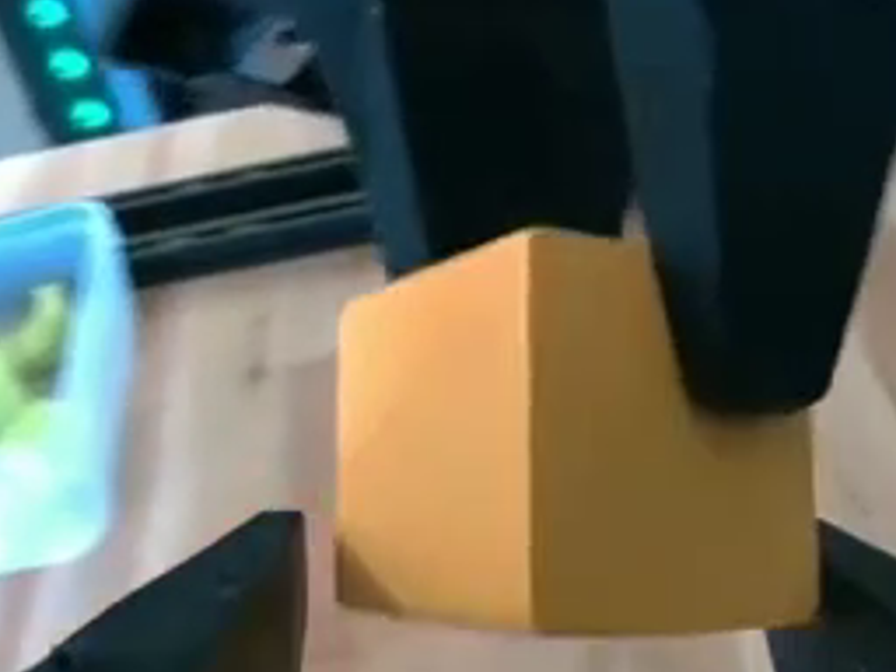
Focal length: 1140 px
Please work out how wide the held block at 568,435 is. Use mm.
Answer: I'd estimate 41 mm.
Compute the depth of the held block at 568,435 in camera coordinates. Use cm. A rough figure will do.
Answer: Maybe 8 cm.
